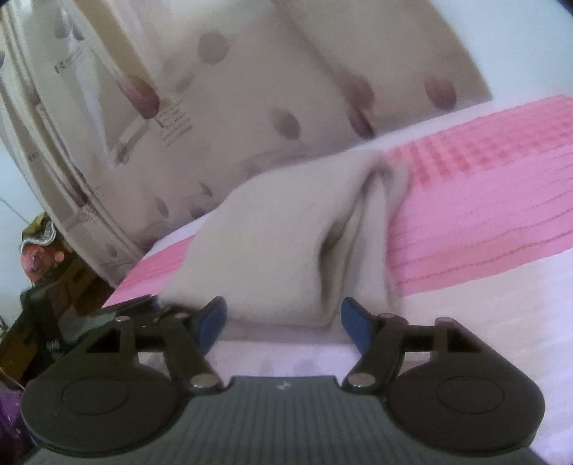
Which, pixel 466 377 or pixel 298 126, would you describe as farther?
pixel 298 126

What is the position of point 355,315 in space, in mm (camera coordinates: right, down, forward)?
(30, 33, 106)

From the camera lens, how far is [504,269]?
12.3 cm

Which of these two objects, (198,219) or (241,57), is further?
(198,219)

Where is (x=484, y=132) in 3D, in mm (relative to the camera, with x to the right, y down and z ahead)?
(256, -134, 250)

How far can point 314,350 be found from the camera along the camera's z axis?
0.155 meters

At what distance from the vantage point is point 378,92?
1.211ft

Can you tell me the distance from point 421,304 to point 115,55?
2.372 feet

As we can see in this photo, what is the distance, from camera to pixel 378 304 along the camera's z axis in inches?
5.83

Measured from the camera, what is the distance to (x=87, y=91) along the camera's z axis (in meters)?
0.567

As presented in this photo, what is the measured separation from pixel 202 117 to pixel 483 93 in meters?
0.576

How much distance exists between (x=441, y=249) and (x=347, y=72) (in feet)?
1.093

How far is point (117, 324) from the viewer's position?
0.254 ft

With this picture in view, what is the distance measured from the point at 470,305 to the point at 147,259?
86.5cm

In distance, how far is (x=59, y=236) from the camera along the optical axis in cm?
93.1

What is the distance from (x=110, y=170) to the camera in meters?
0.724

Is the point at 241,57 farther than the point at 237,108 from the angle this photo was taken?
No
